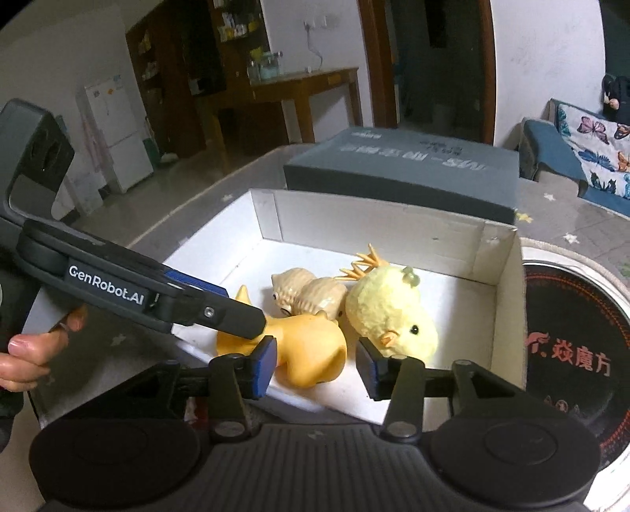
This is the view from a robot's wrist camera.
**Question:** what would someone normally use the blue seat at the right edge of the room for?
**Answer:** sitting on

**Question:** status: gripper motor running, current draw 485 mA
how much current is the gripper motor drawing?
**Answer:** 485 mA

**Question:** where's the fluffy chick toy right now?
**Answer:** it's inside the open white box, next to the other small toys.

**Question:** Let me know the depth of the surface at [301, 149]. Report lengths in centimetres.
**Answer:** around 59.4 cm

**Question:** Quick one: depth of the point at pixel [311, 346] in centimetres?
**Answer:** around 16.2 cm

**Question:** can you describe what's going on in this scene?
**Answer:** a black gripper is held over an open white box with a few small animal-like toys in it, and a hand shows at the left edge. a dark grey box sits just behind it and a round black panel with red writing is off to the right. the background is a room with a wooden table, a doorway and a blue seat with a patterned cushion.

